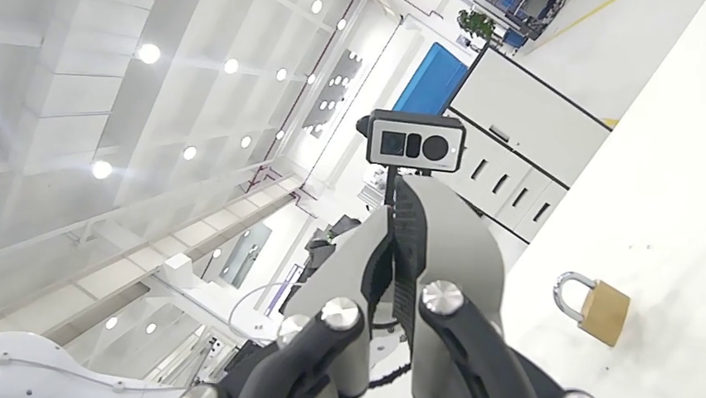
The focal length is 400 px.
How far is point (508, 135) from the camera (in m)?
2.056
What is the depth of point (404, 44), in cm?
617.9
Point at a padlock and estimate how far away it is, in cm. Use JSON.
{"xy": [602, 307], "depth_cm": 31.5}
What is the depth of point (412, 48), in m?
6.164
